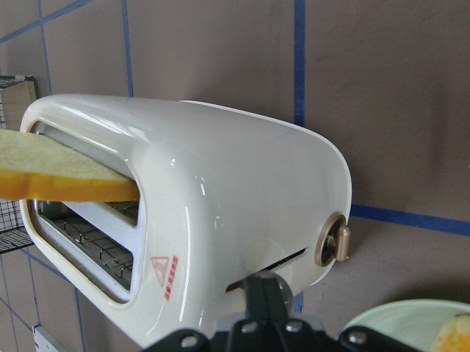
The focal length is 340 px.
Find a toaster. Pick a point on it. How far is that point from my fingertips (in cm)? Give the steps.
Where the fingertips would meet: at (262, 301), depth ≈ 16.0 cm
Toaster: at (245, 191), depth ≈ 16.5 cm
Ahead = object depth - fingertip depth = 16.5 - 16.0 = 0.5 cm
Right of the fingertips ≈ -0.8 cm
Down from the fingertips ≈ -5.2 cm
Total distance = √(ahead² + right² + down²) = √(0.5² + (-0.8)² + (-5.2)²) = 5.3 cm
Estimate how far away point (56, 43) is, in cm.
54.4
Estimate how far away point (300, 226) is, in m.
0.20
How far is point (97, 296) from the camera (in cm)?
21.2
